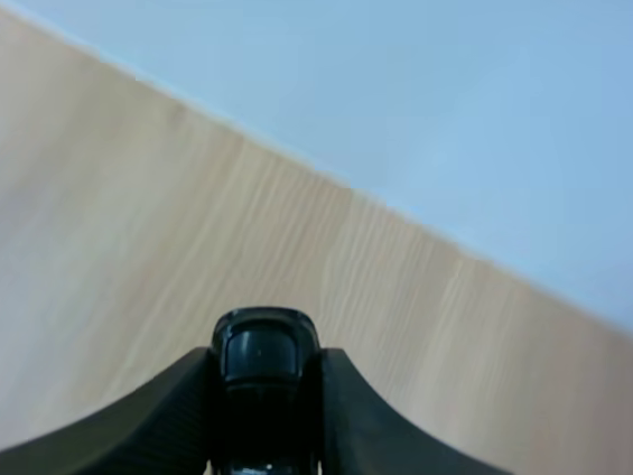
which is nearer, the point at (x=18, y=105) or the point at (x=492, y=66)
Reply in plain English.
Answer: It looks like the point at (x=492, y=66) is nearer.
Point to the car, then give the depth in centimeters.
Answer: (x=262, y=347), 10.4 cm
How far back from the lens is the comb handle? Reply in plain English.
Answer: The camera can't see the comb handle from here.
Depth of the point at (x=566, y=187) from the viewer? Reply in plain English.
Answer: The camera is 20.5 cm from the point at (x=566, y=187).
